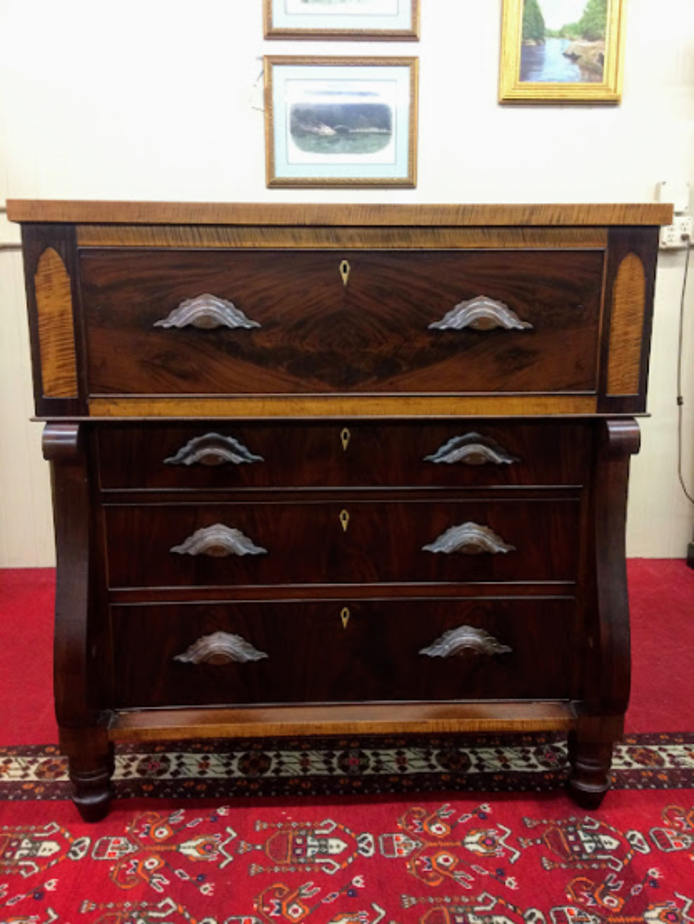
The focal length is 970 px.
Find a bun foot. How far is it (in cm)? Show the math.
Location: (589, 771)
Edge pixels: (588, 741), (589, 808)
Size in pixels = √((589 − 588)² + (808 − 741)²) = 67 px
Physical size ≈ 12.8 cm
Depth = focal length × physical size / size in pixels = 970 × 12.8 / 67 = 185.3 cm
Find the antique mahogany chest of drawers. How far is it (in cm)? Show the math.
Location: (341, 467)
Edge pixels: (55, 477), (636, 447)
Size in pixels = √((636 − 55)² + (477 − 447)²) = 582 px
Physical size ≈ 106.0 cm
Depth = focal length × physical size / size in pixels = 970 × 106.0 / 582 = 176.7 cm
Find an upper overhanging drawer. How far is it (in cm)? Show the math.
Location: (341, 324)
Edge pixels: (85, 324), (596, 319)
Size in pixels = √((596 − 85)² + (324 − 319)²) = 511 px
Physical size ≈ 90.2 cm
Depth = focal length × physical size / size in pixels = 970 × 90.2 / 511 = 171.2 cm
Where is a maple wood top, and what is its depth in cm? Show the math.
Location: (332, 214)
Edge pixels: (7, 214), (668, 219)
Size in pixels = √((668 − 7)² + (219 − 214)²) = 661 px
Physical size ≈ 112.8 cm
Depth = focal length × physical size / size in pixels = 970 × 112.8 / 661 = 165.5 cm
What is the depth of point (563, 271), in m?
1.723
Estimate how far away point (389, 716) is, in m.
1.845
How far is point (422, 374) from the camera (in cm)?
174.6
